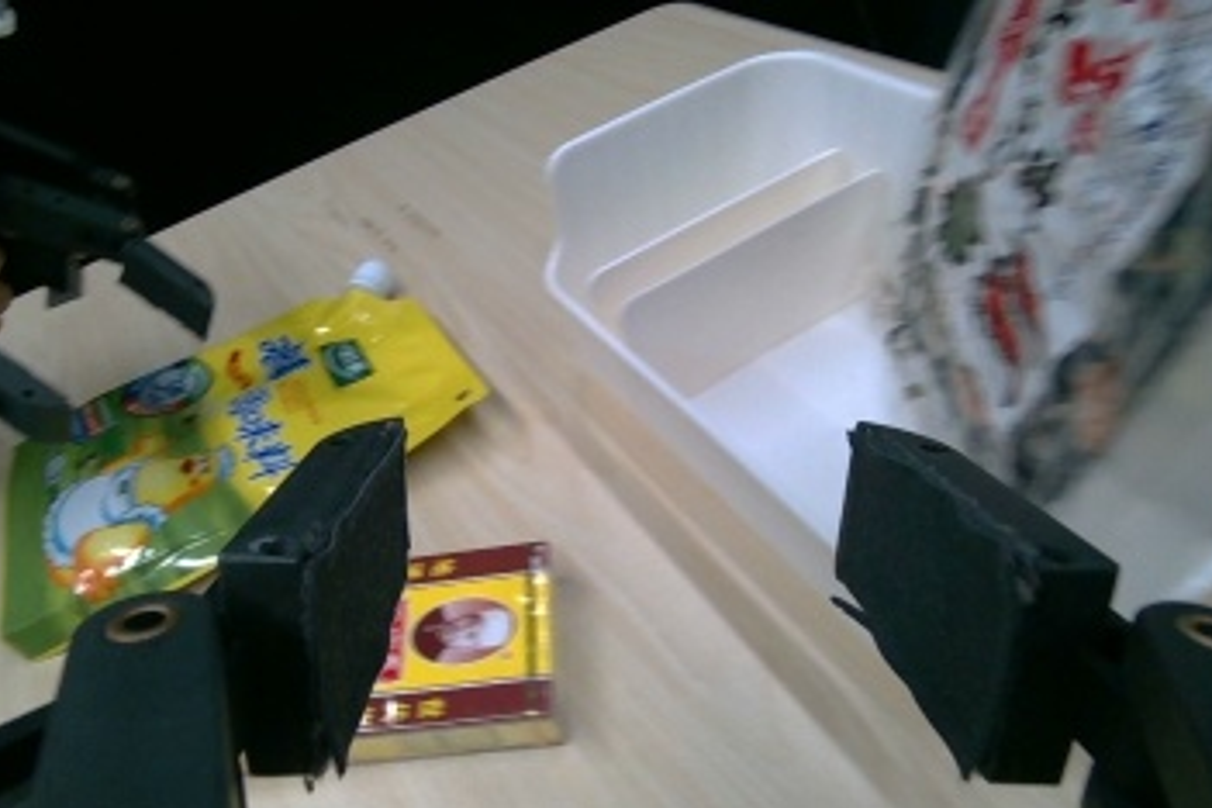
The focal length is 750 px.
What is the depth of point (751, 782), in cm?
20.9
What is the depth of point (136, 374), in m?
0.401
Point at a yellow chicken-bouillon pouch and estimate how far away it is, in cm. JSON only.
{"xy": [132, 498], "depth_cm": 30.0}
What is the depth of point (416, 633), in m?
0.235
